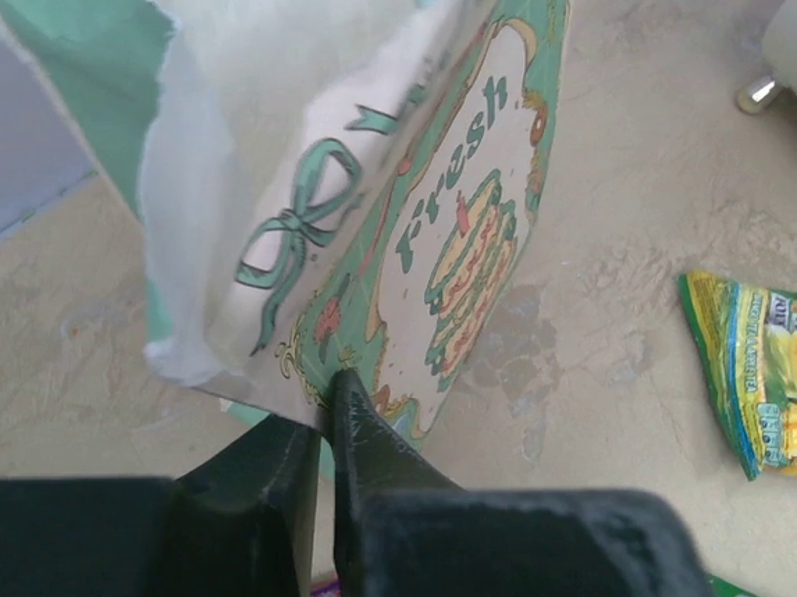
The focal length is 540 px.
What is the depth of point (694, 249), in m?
0.392
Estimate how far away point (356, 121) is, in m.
0.087
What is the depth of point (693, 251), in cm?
39.1
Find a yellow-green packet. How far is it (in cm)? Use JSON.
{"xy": [743, 324], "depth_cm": 33.8}
